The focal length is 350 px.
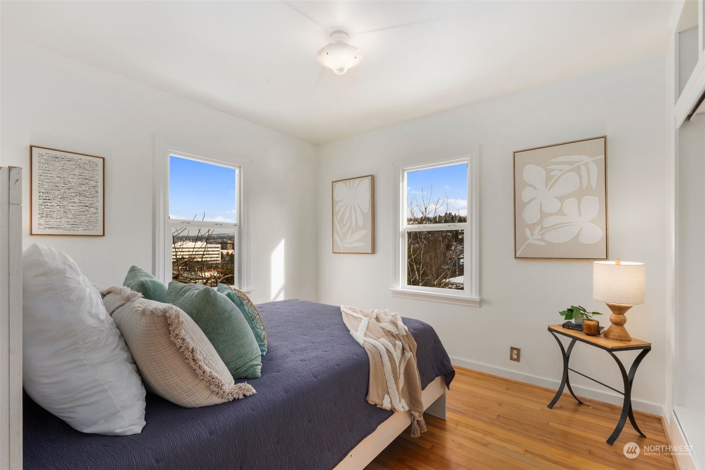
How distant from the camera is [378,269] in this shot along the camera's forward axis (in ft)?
13.2

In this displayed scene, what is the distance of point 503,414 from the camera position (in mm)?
2451

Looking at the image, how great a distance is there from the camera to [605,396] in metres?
2.63

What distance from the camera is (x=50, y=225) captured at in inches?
93.5

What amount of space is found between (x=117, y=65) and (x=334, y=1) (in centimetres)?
179

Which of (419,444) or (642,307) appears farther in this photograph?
(642,307)

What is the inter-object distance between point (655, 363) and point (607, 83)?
211 cm

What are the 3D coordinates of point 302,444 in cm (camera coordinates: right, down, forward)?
(-19, 80, 132)

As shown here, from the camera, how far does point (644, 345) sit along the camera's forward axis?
216 centimetres

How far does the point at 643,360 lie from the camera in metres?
2.50

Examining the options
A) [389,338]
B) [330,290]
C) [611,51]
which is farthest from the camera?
[330,290]

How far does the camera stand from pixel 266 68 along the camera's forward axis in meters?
2.64

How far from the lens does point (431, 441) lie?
2.12 metres

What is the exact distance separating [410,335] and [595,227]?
177 centimetres

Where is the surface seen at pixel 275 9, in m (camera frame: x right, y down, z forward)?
(-0.44, -1.29, 1.98)

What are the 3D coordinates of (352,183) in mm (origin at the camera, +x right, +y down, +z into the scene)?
(5, -627, 4215)

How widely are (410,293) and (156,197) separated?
8.52 feet

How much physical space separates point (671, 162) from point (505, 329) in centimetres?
173

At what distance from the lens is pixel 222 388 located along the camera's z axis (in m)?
1.20

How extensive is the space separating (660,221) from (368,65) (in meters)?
2.38

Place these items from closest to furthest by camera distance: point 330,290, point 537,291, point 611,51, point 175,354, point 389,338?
point 175,354 → point 389,338 → point 611,51 → point 537,291 → point 330,290

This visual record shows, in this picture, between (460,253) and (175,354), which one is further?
(460,253)

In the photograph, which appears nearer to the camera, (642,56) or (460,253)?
(642,56)
